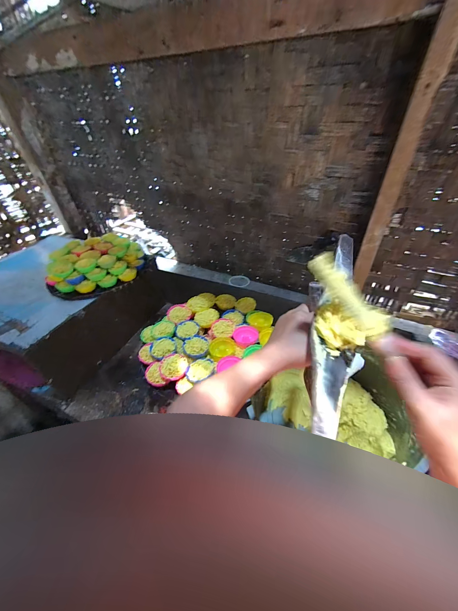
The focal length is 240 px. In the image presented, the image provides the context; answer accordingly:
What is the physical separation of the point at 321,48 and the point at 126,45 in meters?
0.557

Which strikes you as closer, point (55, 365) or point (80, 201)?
point (55, 365)

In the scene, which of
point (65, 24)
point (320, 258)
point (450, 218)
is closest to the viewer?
point (320, 258)

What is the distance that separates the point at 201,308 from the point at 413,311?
0.821m

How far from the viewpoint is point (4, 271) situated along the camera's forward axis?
909mm

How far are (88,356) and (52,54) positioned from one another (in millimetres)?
991

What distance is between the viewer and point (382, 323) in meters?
0.254

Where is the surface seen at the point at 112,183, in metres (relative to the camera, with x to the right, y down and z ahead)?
(-0.540, -0.563, 1.100)

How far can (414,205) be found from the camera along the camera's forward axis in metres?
0.631

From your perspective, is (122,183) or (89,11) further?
(122,183)

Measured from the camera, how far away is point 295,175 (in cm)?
70.0

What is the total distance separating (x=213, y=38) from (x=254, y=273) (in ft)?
2.251

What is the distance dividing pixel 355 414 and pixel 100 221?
4.763 ft

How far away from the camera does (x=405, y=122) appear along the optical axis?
0.476 m

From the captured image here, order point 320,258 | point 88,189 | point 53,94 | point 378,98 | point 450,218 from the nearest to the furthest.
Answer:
1. point 320,258
2. point 378,98
3. point 450,218
4. point 53,94
5. point 88,189

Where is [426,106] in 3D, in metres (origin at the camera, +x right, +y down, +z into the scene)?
(0.371, -0.373, 0.448)

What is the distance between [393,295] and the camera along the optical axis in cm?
81.3

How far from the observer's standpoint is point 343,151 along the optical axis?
618 millimetres

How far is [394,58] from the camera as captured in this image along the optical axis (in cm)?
47.8

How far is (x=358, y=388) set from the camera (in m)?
0.661

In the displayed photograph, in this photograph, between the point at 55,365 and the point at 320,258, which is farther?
the point at 55,365

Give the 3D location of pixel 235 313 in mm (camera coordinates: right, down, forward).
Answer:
(19, 23, 676)

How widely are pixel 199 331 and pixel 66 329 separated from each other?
15.13 inches
